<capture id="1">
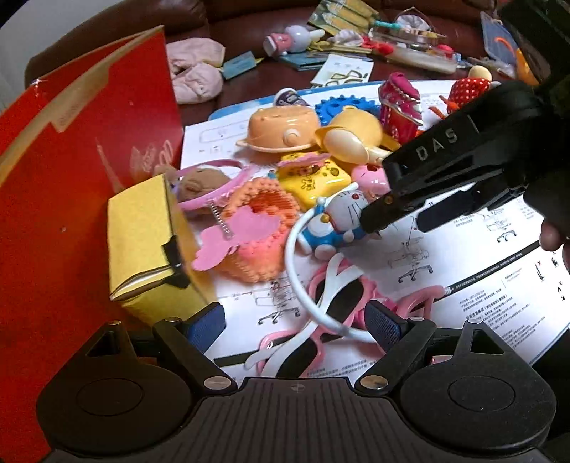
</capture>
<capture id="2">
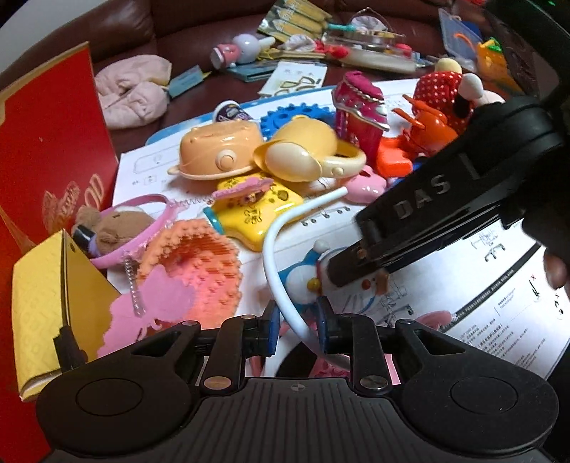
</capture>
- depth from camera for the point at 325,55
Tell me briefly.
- 66.4 centimeters or so.
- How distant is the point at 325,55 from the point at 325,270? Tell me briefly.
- Straight line: 78.2 centimeters.
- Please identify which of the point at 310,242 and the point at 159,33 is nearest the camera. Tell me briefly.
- the point at 310,242
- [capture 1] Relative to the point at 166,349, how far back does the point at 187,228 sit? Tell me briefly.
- 13.2 centimeters farther.
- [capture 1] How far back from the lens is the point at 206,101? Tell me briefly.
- Roughly 60.7 centimeters.
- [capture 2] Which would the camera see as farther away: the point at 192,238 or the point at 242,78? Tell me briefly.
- the point at 242,78
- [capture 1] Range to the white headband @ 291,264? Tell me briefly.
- I'd say 22.7 centimeters.
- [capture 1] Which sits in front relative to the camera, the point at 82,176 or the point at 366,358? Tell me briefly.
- The point at 82,176.
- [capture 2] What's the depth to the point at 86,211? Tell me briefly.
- It's roughly 20.1 centimeters from the lens.
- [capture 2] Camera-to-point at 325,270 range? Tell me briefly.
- It's roughly 15.2 centimeters from the lens.
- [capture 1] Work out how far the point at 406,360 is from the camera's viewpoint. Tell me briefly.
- About 6.9 centimeters from the camera.
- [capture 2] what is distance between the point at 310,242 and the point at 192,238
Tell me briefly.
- approx 10.8 centimeters
